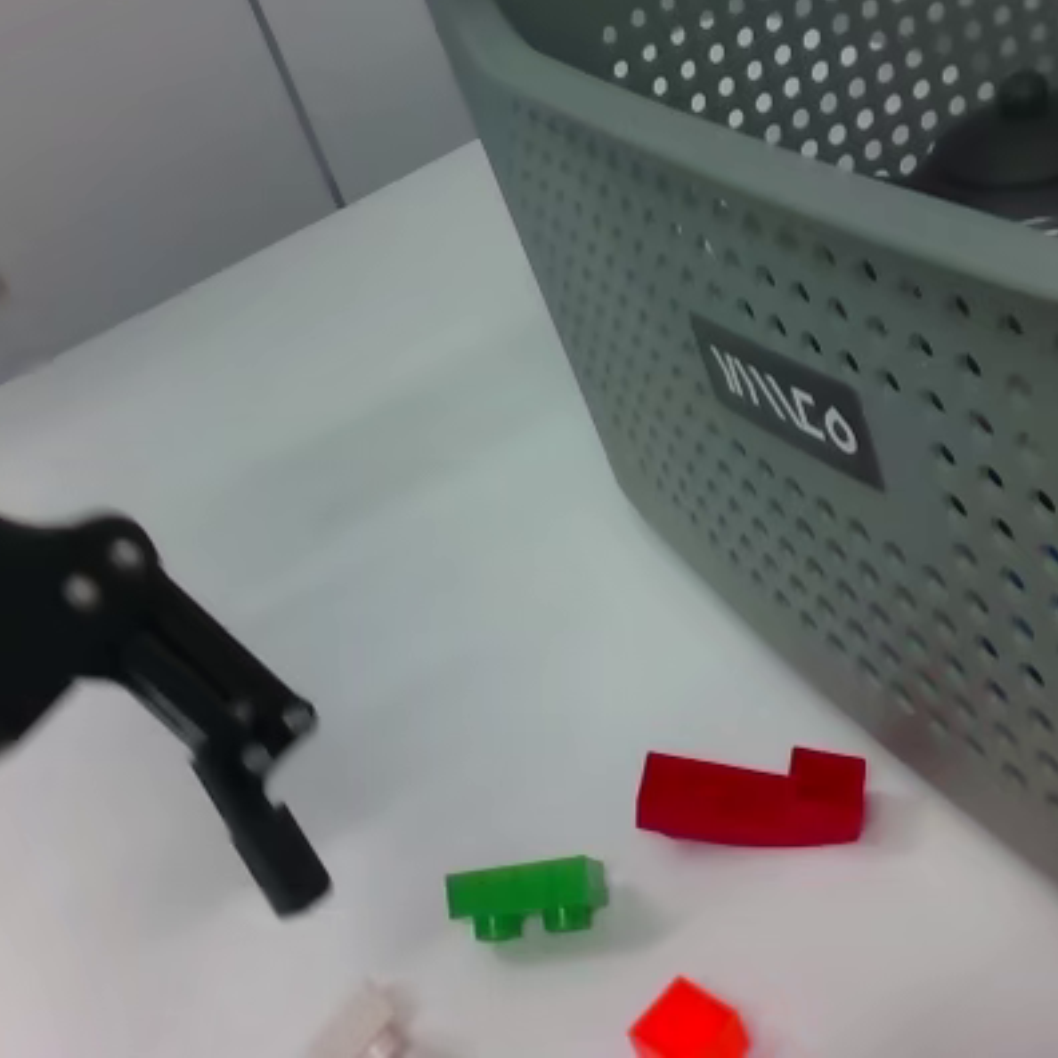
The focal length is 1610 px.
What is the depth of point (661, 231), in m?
0.305
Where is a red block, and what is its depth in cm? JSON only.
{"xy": [703, 802], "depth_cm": 34.8}
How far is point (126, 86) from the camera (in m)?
0.788
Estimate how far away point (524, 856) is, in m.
0.368
